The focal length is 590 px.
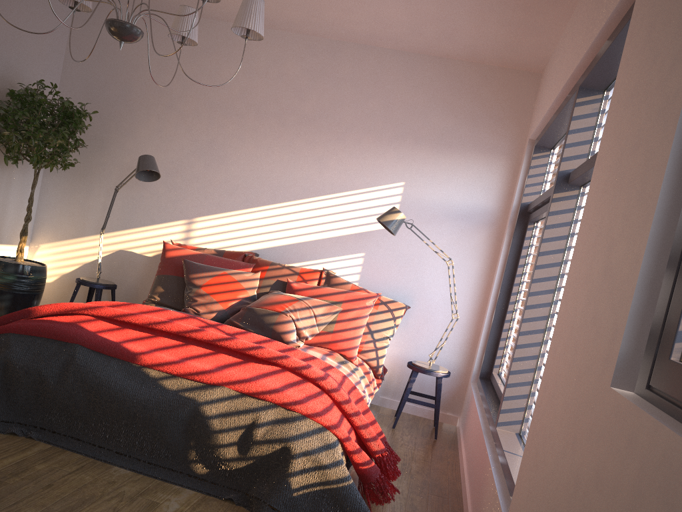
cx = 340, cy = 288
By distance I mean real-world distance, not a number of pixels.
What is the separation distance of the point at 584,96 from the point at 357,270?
240 centimetres

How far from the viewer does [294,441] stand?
2659mm

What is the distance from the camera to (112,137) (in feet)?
17.4

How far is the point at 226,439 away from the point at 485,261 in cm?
283

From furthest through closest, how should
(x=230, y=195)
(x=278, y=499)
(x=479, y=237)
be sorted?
(x=230, y=195)
(x=479, y=237)
(x=278, y=499)

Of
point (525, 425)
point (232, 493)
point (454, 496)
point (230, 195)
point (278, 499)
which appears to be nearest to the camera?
point (278, 499)

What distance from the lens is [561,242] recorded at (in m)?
3.04

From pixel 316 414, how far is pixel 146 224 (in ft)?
10.5

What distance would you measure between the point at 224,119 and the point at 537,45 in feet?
8.53

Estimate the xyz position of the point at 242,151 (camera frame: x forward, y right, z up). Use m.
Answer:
(5.11, -0.86, 1.18)

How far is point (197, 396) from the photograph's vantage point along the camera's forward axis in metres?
2.79

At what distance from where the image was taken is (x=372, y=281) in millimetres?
4954

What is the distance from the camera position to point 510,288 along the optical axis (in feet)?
14.8

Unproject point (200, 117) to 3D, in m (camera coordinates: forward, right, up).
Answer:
(5.16, -1.23, 1.50)

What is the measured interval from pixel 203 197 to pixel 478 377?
279cm

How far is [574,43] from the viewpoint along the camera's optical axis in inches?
126

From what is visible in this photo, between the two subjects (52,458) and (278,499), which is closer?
(278,499)

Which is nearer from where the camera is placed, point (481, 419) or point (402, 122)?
point (481, 419)

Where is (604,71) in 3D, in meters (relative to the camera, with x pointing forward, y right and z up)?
(2.74, 1.22, 1.01)

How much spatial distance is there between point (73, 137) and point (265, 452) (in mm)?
3452

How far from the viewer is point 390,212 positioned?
4332mm

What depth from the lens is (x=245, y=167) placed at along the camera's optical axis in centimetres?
511
